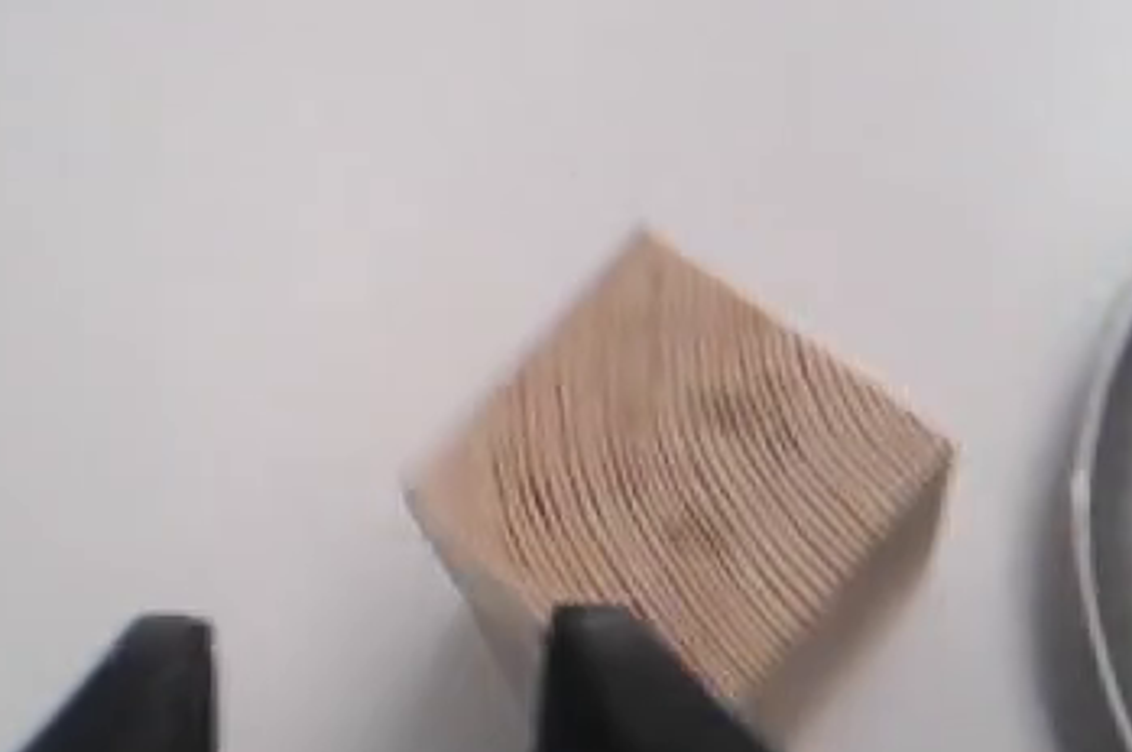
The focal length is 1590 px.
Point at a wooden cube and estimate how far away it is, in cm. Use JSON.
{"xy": [695, 487], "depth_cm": 32.0}
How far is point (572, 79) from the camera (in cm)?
47.4
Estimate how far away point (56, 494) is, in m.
0.463
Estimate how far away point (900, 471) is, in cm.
31.4
